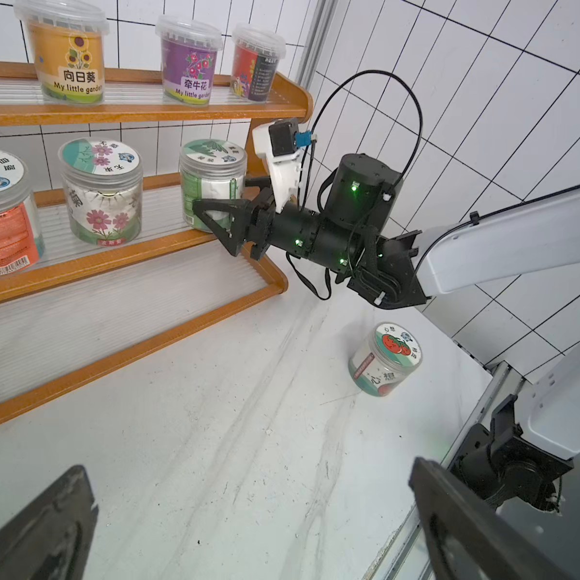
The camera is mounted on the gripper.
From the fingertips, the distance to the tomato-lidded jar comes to 17 inches.
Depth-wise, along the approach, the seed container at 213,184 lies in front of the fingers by 13 inches.
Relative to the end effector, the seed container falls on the left.
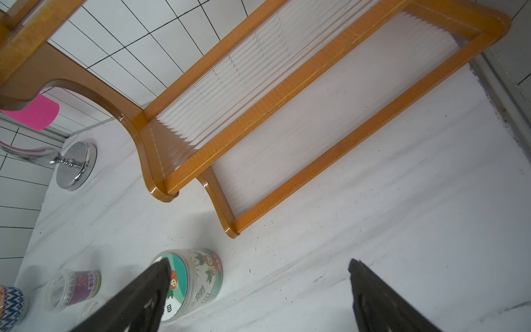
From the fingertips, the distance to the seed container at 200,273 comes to 8 inches.
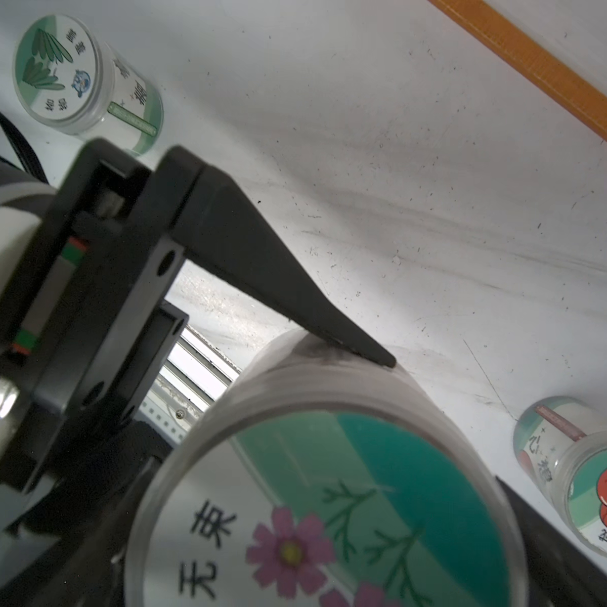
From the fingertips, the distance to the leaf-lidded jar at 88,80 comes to 13 inches.
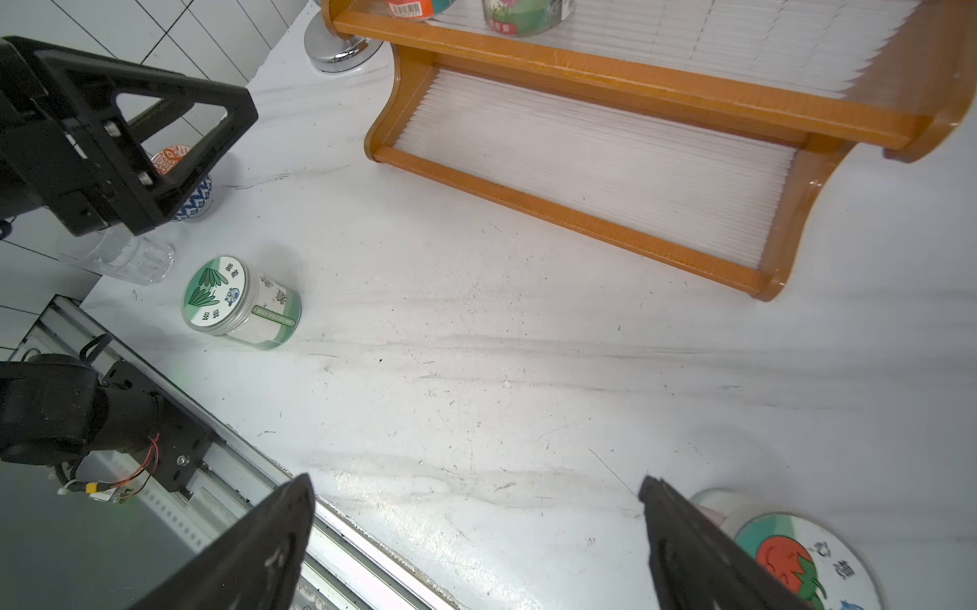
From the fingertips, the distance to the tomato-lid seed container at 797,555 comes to 10 inches.
